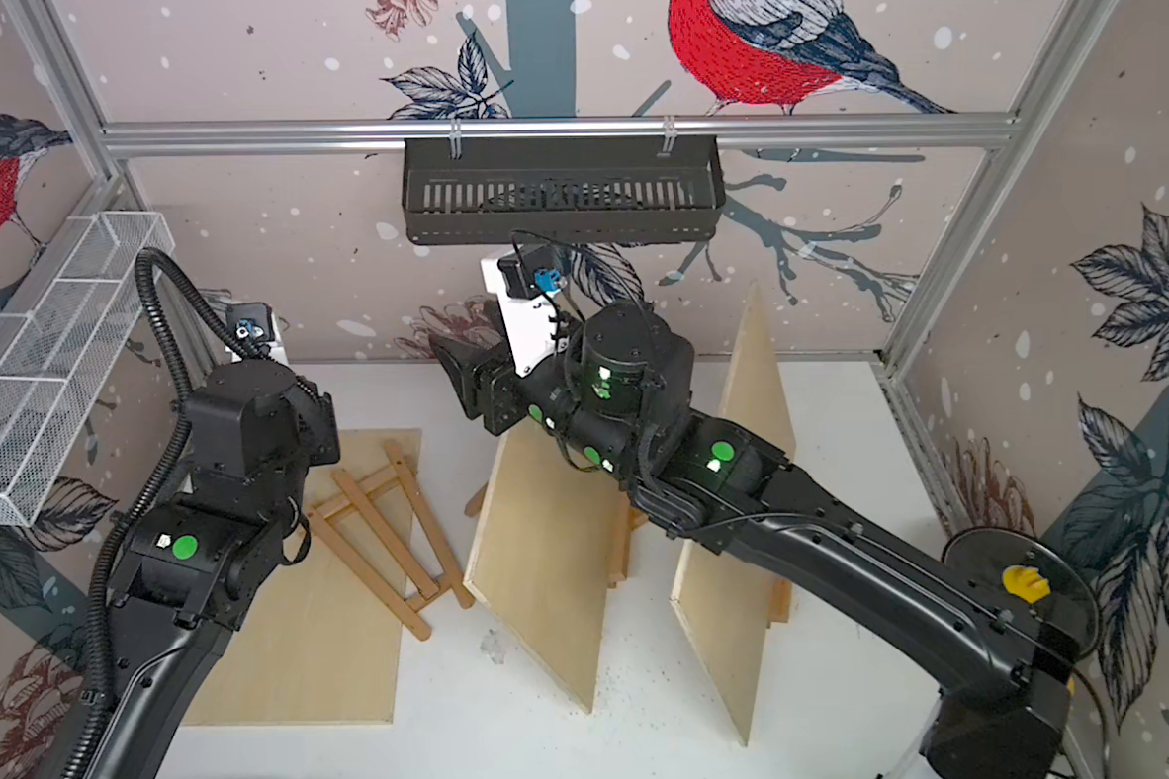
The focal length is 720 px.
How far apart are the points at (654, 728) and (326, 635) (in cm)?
42.2
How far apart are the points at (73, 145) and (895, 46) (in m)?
1.043
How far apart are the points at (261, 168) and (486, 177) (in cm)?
32.3
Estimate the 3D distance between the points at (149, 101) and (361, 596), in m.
0.694
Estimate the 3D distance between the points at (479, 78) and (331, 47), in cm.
18.5
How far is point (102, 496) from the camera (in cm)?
98.2
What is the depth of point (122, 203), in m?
0.978
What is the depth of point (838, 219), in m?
1.076
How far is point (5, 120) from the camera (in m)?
0.807
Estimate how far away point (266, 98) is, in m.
0.920
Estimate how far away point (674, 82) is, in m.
0.928
